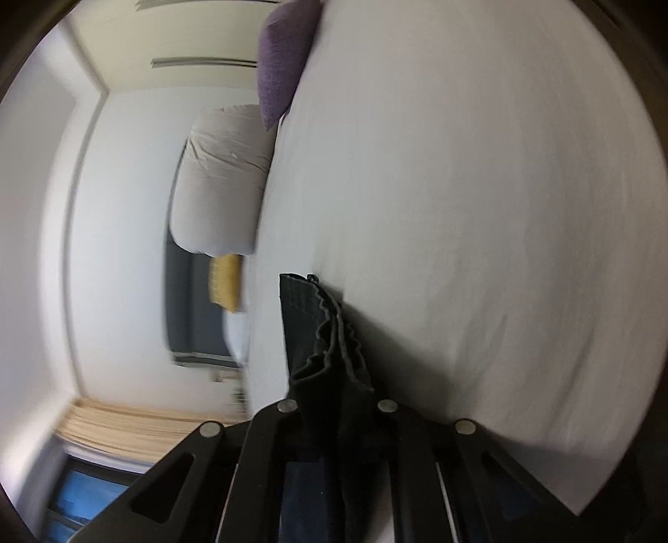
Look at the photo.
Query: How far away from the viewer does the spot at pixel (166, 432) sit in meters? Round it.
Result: 1.5
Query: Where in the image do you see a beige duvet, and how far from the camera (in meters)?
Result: (221, 179), 0.8 m
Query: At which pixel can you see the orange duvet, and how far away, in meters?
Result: not found
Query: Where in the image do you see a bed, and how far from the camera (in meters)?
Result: (459, 208), 0.1 m
